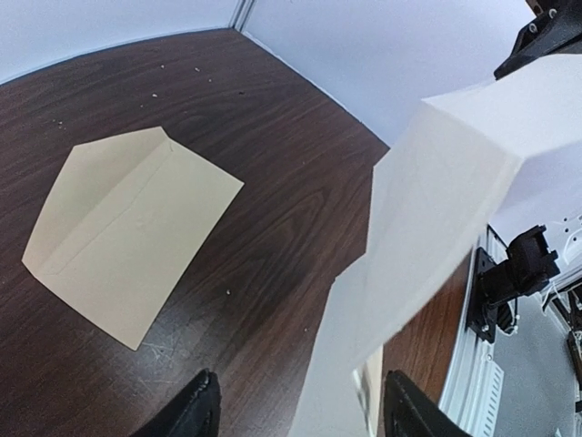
Measured from the camera, the farther of pixel (109, 108) and pixel (73, 242) is pixel (109, 108).
Pixel (297, 322) is at a depth of 29 cm.
In this photo, of pixel (108, 172) and pixel (129, 26), the one closer to the camera is pixel (108, 172).
Of pixel (304, 346) and pixel (141, 69), nearest the camera position is pixel (304, 346).
Pixel (304, 346) and pixel (108, 172) sit about 26 cm from each other.
From pixel (141, 69) to pixel (73, 242) it is 30 cm.
